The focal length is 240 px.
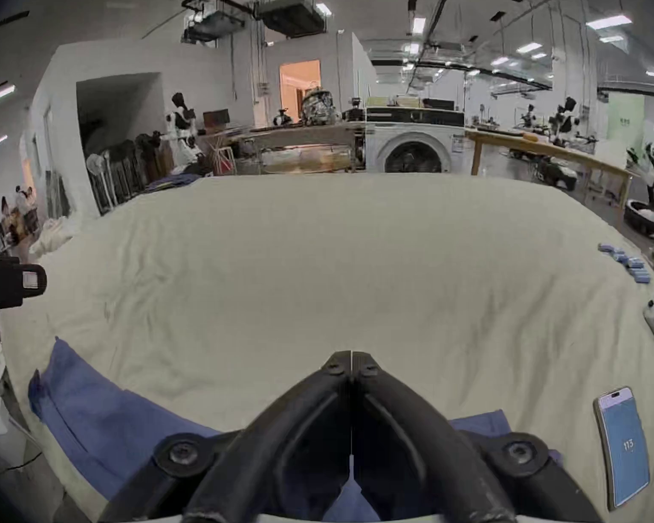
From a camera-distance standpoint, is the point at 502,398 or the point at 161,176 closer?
the point at 502,398

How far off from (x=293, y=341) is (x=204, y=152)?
4.577 metres

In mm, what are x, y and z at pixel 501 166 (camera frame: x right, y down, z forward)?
(3681, -1996, 3991)

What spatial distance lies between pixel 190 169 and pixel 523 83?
9.395 metres

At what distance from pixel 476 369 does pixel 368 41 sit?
29.438 feet

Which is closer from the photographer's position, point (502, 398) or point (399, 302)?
point (502, 398)

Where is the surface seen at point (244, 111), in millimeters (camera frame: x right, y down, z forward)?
(-2165, -3723, 5127)

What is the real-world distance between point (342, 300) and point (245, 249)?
0.241 m

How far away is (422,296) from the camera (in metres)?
0.320

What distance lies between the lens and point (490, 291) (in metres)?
0.304

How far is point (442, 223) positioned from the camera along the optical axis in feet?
1.623

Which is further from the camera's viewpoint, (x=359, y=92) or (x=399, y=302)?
(x=359, y=92)

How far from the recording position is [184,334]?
0.291 m

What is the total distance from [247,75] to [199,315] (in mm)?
6584

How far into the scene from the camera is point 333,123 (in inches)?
58.40

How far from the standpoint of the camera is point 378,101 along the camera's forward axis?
6.234m

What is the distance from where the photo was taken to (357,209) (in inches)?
23.38

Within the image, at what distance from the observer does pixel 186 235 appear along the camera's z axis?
542 mm

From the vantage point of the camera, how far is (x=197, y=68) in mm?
3829

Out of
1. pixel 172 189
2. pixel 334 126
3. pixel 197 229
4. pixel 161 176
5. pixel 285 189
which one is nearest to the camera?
pixel 197 229

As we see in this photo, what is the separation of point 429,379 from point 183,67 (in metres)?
6.288

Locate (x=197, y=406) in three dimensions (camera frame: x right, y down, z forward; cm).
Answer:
(-14.1, 15.5, 20.8)

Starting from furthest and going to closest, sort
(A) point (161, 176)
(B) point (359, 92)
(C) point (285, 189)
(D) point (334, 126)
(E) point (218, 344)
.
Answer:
1. (B) point (359, 92)
2. (A) point (161, 176)
3. (D) point (334, 126)
4. (C) point (285, 189)
5. (E) point (218, 344)
